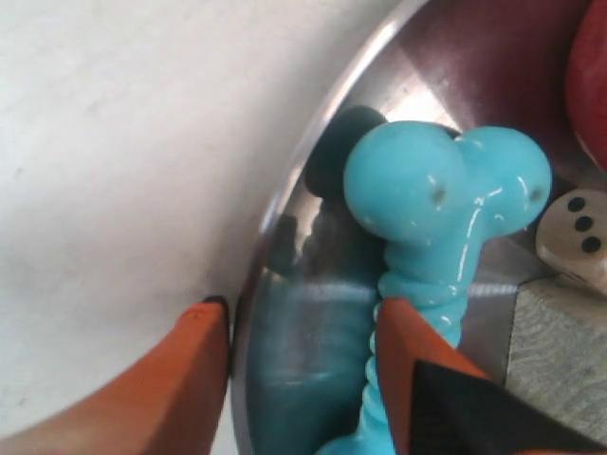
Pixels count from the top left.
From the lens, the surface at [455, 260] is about 11.1 centimeters away.
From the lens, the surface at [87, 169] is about 10.5 centimeters away.
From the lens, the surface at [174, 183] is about 11.2 centimeters away.
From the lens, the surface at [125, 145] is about 10.6 centimeters away.
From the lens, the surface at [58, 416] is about 6.7 centimeters away.
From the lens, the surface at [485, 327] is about 15.8 centimeters away.
